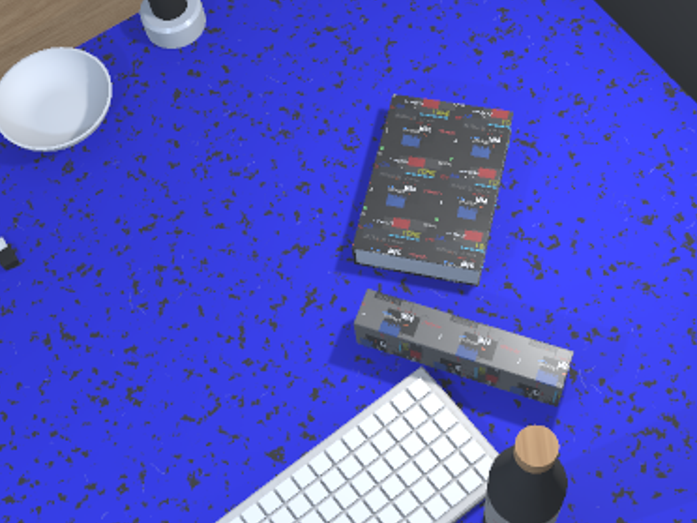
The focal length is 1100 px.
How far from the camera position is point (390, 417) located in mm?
1010

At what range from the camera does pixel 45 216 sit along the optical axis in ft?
3.79

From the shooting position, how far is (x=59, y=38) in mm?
2443

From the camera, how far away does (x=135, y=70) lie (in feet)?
4.04

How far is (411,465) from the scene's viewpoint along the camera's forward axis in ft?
3.24

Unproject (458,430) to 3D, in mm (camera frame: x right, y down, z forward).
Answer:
(99, 153, 1000)

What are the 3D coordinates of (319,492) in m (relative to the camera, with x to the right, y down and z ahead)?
(-0.026, 0.207, 0.984)

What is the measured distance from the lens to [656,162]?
1.13 metres

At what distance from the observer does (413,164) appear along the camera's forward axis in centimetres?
110.6

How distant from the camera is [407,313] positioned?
1.02 m
